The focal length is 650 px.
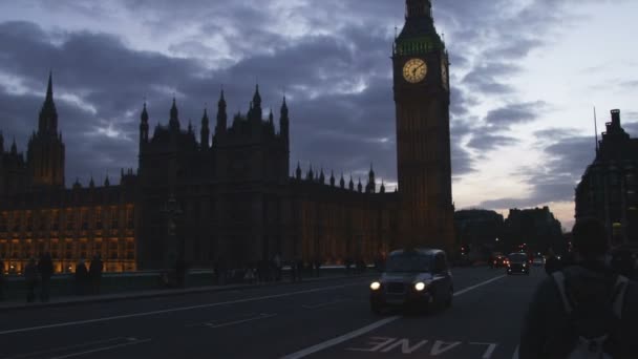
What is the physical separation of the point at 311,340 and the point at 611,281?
11042mm

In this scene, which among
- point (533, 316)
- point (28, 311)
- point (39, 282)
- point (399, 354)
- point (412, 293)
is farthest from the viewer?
point (39, 282)

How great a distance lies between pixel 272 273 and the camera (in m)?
49.7

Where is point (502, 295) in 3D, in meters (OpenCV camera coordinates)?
(8.41, 5.33, 29.64)

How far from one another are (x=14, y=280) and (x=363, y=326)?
18.8m

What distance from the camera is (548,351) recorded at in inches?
161

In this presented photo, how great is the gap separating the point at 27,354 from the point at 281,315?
9070mm

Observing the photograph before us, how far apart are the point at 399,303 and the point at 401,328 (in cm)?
280

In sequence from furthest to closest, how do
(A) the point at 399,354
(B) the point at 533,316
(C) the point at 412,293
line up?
(C) the point at 412,293
(A) the point at 399,354
(B) the point at 533,316

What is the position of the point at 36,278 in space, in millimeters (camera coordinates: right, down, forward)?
(-11338, 3976, 25859)

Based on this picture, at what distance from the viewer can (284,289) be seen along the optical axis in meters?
37.2

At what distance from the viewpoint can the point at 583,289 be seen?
403 centimetres

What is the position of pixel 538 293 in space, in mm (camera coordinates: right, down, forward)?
(1421, 736, 4168)

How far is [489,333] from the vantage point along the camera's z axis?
16.2m

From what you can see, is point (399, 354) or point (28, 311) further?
point (28, 311)

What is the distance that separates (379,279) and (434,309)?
2.80m

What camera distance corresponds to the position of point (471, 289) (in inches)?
1363

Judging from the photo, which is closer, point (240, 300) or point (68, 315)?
point (68, 315)

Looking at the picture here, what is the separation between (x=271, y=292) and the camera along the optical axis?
33812mm

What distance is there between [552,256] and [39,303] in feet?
63.2

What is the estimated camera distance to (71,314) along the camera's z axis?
21.4 meters

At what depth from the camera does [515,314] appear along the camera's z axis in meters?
21.0
